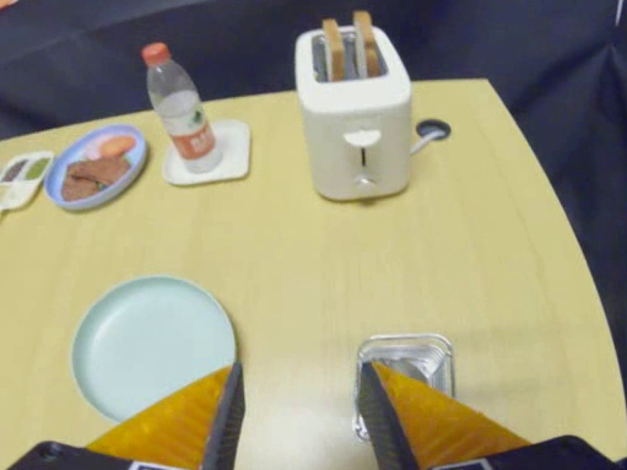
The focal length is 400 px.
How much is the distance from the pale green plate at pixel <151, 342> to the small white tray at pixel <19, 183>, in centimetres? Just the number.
48.3

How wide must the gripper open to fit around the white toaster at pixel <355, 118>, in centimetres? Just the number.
11.5

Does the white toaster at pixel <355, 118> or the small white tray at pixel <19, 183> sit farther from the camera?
small white tray

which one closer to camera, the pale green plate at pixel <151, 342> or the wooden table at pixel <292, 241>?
pale green plate

